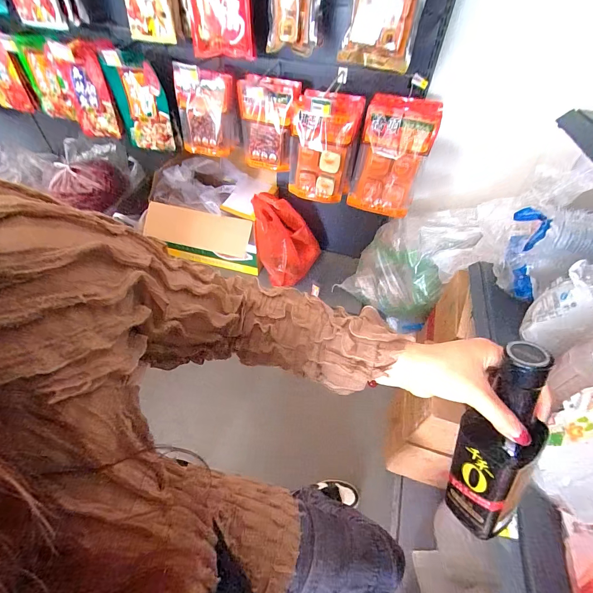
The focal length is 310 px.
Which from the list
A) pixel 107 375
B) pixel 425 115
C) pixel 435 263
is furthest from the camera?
pixel 435 263

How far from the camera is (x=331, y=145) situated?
3.086ft

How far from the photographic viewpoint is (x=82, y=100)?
105.1 centimetres

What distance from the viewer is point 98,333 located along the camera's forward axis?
0.542 ft

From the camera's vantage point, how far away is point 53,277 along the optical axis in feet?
0.48

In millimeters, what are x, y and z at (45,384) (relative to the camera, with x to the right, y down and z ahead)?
(-113, 40, 140)

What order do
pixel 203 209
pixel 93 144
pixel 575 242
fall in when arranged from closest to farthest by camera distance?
1. pixel 575 242
2. pixel 203 209
3. pixel 93 144

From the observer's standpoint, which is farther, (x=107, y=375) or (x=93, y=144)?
(x=93, y=144)

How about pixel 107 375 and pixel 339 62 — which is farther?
pixel 339 62

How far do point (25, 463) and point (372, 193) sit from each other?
37.94 inches

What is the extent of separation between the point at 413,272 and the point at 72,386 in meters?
1.15

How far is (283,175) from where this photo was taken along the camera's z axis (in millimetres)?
1306

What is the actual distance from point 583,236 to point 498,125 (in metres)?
0.80

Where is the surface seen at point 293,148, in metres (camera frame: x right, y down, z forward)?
(-0.008, -0.500, 1.047)

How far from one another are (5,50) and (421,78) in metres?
1.37

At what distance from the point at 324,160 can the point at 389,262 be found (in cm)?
47.5

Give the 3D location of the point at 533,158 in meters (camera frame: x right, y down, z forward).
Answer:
(0.887, -0.519, 1.162)

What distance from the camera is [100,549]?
15.4cm

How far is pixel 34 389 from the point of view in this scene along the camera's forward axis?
138 mm

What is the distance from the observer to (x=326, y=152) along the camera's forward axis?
949 millimetres

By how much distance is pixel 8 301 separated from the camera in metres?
0.13

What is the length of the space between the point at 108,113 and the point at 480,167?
1.40 meters
